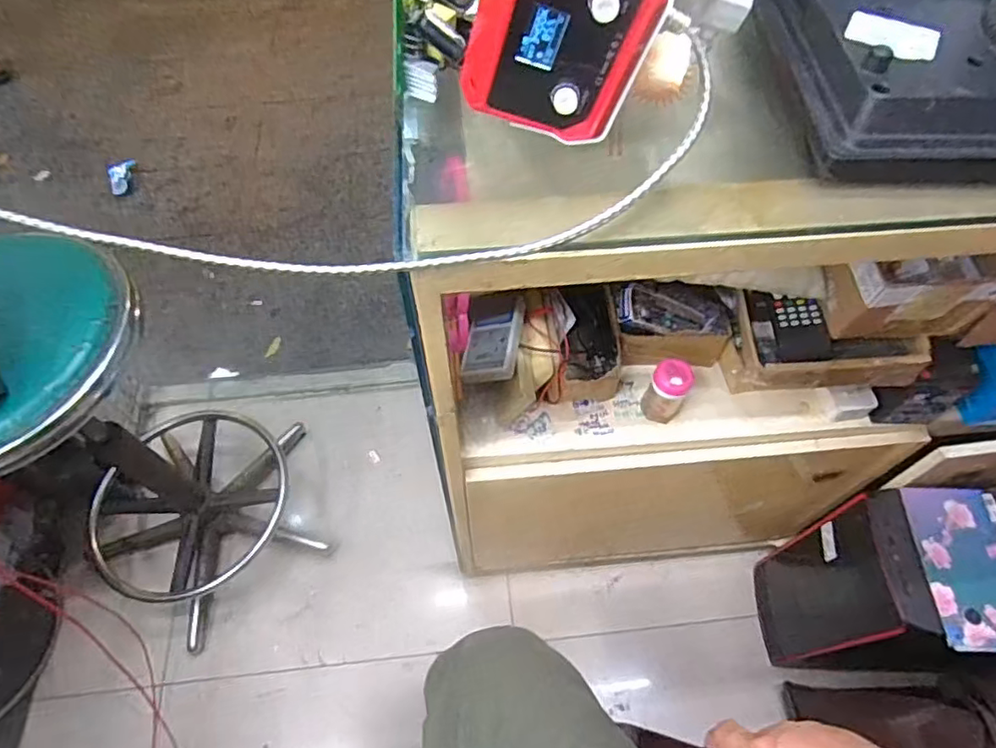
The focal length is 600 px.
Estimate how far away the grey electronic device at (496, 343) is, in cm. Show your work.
Opposite edges: (500, 292), (486, 383)
Actual size ~ 10.4 cm
Size in pixels = sqrt((500 - 486)**2 + (383 - 292)**2) = 92 px
Depth = focal length * actual size / size in pixels = 600 * 10.4 / 92 = 67.8 cm
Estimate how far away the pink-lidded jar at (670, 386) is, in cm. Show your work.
Opposite edges: (682, 360), (652, 421)
Actual size ~ 7.8 cm
Size in pixels = sqrt((682 - 652)**2 + (421 - 360)**2) = 68 px
Depth = focal length * actual size / size in pixels = 600 * 7.8 / 68 = 68.8 cm
